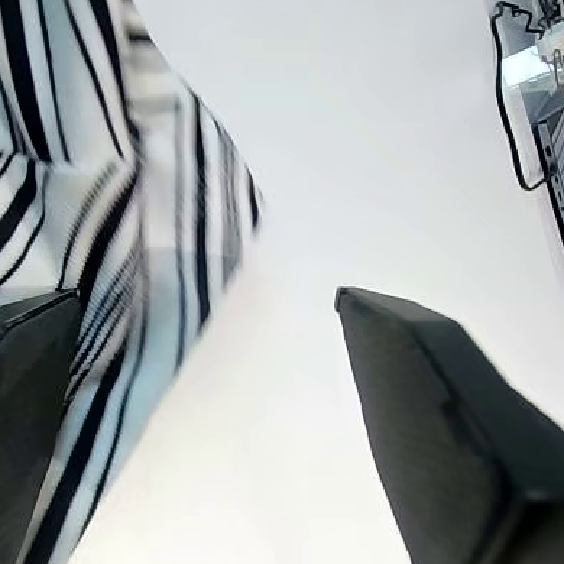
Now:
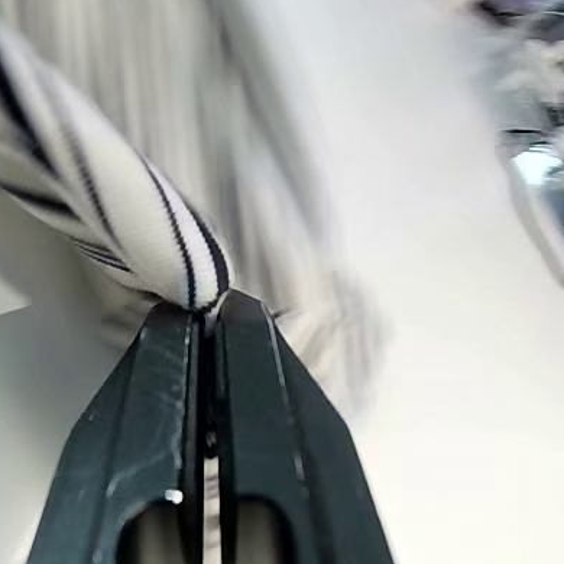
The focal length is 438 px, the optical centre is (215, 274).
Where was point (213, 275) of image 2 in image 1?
moved
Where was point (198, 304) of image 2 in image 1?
moved
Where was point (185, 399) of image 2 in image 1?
on the gripper
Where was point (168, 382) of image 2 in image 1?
on the gripper
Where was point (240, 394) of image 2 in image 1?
on the gripper
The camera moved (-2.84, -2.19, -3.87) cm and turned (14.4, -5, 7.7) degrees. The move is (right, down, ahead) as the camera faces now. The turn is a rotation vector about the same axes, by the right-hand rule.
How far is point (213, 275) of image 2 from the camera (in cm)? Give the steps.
In image 1: it moved, so can't triangulate
Depth by eye ≈ 8.2 cm
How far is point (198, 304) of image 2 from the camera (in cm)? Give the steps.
In image 1: it moved, so can't triangulate
Depth by eye ≈ 8.0 cm
